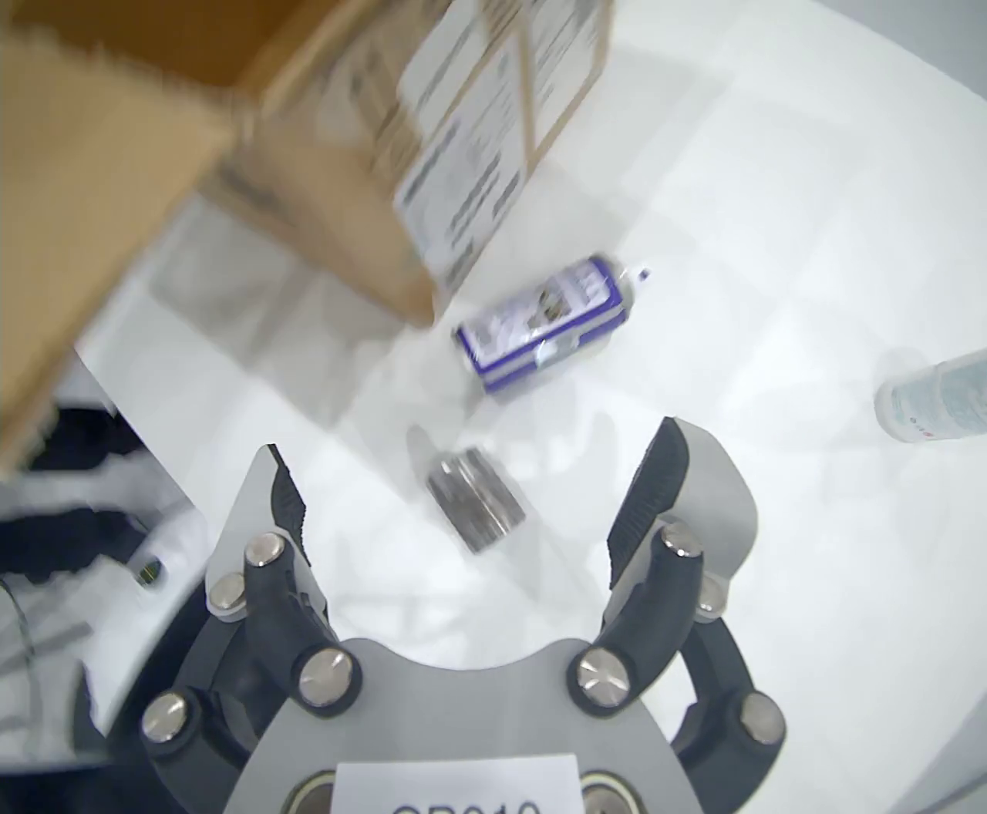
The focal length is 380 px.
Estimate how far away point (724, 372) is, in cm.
22.1
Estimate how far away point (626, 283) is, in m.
0.205
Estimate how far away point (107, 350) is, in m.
0.308
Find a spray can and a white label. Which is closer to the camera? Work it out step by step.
Spray can: at (587, 301), depth ≈ 19.7 cm
White label: at (509, 784), depth ≈ 4.4 cm
Compare the depths: 4.4 < 19.7
Answer: white label
